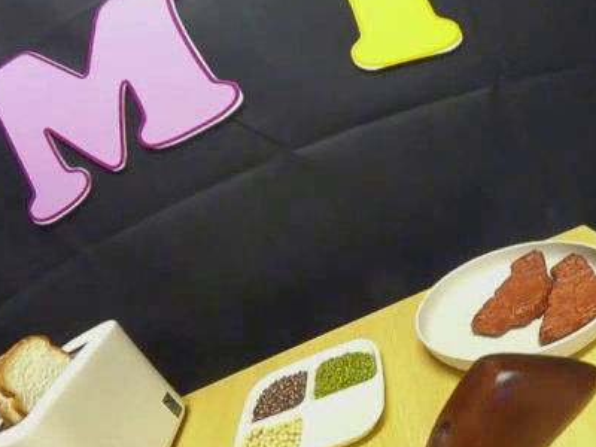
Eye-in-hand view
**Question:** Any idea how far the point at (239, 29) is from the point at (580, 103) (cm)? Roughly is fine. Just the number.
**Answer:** 49

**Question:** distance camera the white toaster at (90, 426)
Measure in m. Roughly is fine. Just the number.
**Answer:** 0.40

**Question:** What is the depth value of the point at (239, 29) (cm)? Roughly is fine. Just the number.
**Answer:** 59

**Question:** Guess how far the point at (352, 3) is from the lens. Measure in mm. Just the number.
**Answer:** 584

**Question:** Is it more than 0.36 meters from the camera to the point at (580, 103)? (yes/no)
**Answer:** yes

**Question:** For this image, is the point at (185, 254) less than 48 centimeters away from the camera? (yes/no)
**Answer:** no

